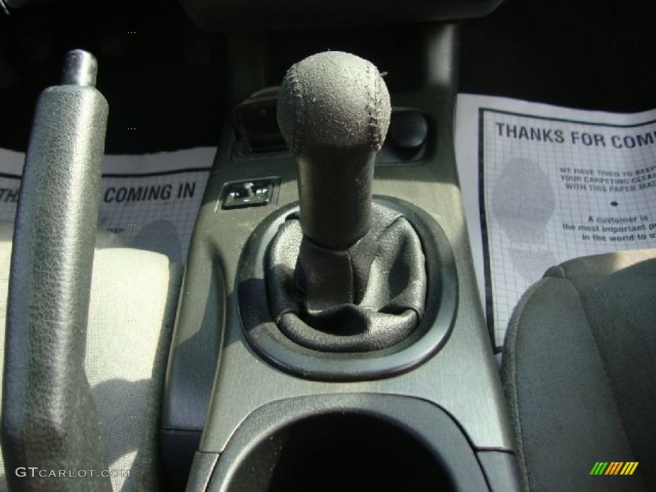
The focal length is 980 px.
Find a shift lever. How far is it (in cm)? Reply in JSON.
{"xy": [340, 219], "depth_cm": 50.7}
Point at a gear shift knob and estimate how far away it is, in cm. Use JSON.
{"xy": [334, 141], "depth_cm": 46.1}
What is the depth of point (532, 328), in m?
0.617
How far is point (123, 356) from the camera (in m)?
0.602
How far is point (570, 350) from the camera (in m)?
0.606
